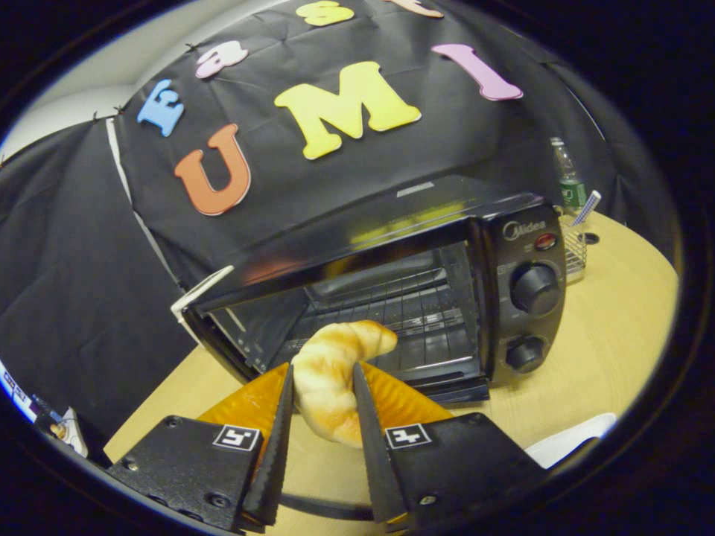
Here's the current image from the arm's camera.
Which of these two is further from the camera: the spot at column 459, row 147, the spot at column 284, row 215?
The spot at column 284, row 215 is the farther one.
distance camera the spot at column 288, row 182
I'd estimate 59.4 centimetres.
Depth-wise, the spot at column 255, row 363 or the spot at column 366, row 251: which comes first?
The spot at column 366, row 251, it seems.
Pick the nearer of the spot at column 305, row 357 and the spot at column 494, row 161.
Looks like the spot at column 305, row 357.
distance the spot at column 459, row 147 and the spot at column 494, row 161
About 10.1 centimetres.
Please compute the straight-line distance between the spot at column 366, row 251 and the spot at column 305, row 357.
Roughly 7.7 centimetres in a straight line.
